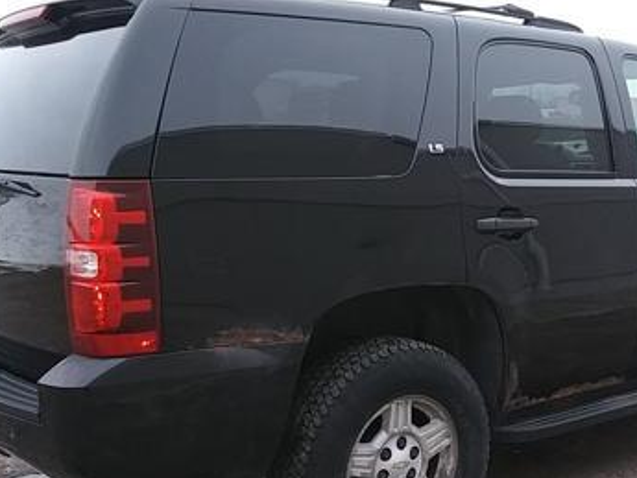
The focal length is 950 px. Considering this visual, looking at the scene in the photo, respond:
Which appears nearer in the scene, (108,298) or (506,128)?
(108,298)

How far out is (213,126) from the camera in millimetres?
2846

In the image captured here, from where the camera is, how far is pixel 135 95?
9.08 feet

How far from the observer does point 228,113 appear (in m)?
2.88

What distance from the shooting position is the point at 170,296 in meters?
2.75

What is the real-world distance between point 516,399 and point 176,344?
1479mm

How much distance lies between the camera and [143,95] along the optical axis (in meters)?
2.78

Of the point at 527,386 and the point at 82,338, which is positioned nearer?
the point at 82,338

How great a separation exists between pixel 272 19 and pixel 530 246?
1240mm

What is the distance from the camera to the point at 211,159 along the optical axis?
2.82m

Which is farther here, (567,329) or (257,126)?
(567,329)

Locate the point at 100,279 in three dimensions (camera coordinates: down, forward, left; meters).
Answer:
(0.11, 2.69, 0.60)

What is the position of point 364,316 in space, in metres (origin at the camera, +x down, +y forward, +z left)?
(0.27, 3.31, -0.16)

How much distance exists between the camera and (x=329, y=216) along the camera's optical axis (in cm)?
299

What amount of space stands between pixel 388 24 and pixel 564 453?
2399mm

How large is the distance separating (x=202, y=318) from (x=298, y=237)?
0.39 meters

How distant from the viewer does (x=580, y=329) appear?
3.67m

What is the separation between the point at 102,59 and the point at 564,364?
2.05m

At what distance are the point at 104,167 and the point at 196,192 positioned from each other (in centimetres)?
26

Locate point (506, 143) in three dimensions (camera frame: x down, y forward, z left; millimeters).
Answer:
(-355, 3508, -697)

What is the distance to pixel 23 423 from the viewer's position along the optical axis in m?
2.86
